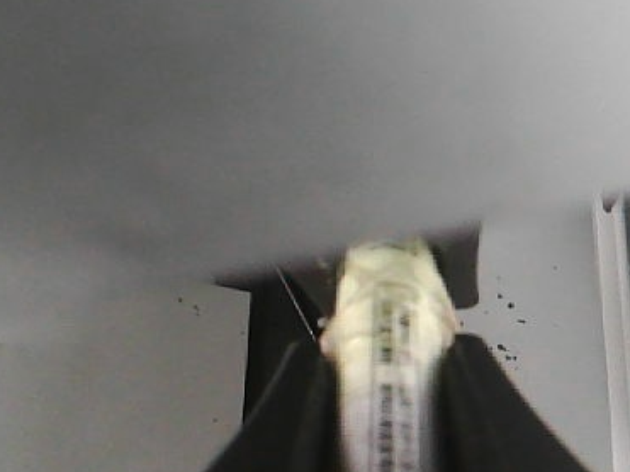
Find which of the point at (447, 185) and the point at (157, 337) lies farther from the camera.
Answer:
the point at (157, 337)
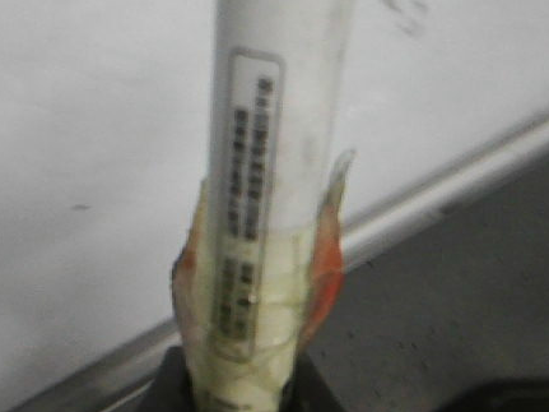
Find which of the point at (280, 158) and the point at (409, 324) lies farther from the camera.
Answer:
the point at (409, 324)
